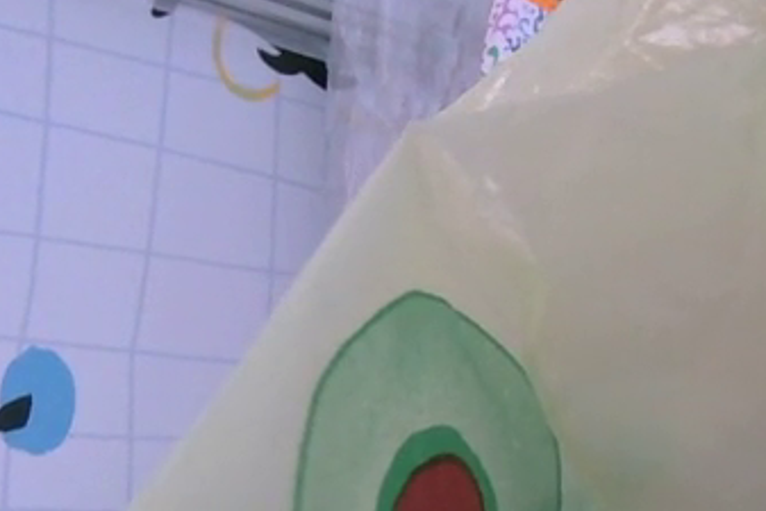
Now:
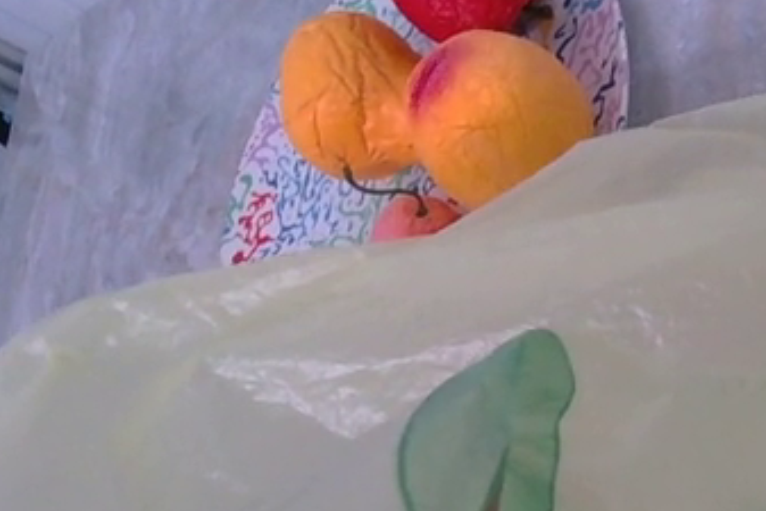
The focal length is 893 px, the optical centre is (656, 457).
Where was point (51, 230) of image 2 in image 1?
[359, 155]
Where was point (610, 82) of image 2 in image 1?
out of view
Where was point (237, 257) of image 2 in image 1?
hidden
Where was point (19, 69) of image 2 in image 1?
[329, 16]
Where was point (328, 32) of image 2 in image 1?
out of view
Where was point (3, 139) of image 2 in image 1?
[324, 84]
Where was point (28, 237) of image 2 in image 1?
[345, 166]
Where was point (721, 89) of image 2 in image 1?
out of view
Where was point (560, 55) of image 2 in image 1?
out of view
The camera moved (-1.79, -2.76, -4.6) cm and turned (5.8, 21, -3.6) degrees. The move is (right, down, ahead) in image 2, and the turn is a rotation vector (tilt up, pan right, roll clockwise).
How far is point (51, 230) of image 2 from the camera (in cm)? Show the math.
Match in image 1: (359, 155)
Lens distortion: too large to triangulate
Depth ≈ 61.5 cm
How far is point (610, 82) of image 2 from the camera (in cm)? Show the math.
Match in image 1: out of view, so can't triangulate
Depth ≈ 32.5 cm
